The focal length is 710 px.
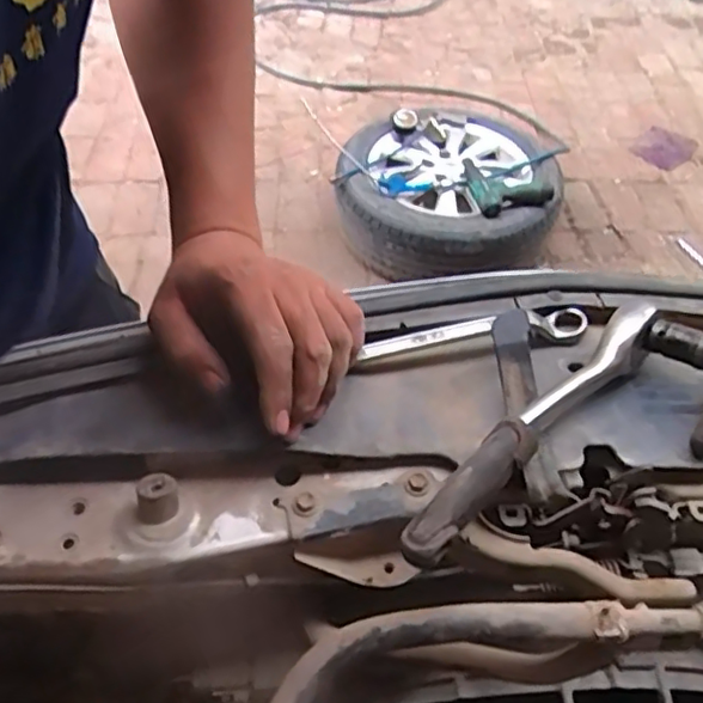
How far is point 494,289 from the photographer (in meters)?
0.496

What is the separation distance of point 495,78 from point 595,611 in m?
2.155

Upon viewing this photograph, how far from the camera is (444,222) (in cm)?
161.7

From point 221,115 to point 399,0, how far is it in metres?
2.395

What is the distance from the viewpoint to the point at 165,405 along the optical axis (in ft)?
1.408

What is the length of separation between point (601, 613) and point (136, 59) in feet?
1.467

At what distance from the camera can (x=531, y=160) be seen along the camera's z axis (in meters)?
1.750

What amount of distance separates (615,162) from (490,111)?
15.19 inches

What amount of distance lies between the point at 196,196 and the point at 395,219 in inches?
47.57

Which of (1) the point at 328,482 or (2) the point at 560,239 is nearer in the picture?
(1) the point at 328,482

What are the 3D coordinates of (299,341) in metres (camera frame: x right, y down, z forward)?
(-0.029, -0.006, 0.394)

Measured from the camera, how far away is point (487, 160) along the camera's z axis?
176.1 centimetres

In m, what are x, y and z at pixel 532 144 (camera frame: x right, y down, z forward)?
(0.471, -0.540, 1.842)

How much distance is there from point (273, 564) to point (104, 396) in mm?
146

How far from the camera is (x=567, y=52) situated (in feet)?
7.591

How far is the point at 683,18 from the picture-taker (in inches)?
89.58

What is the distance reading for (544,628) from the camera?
0.367m

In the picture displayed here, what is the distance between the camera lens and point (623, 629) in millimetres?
364

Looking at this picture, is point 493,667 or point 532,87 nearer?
point 493,667

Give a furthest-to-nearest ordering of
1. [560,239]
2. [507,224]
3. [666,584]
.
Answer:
[560,239]
[507,224]
[666,584]

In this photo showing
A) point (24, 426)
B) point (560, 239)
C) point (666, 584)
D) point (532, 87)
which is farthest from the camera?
point (532, 87)

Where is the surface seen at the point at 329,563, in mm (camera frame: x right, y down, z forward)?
(-13, 122, 406)

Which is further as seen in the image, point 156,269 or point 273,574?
point 156,269
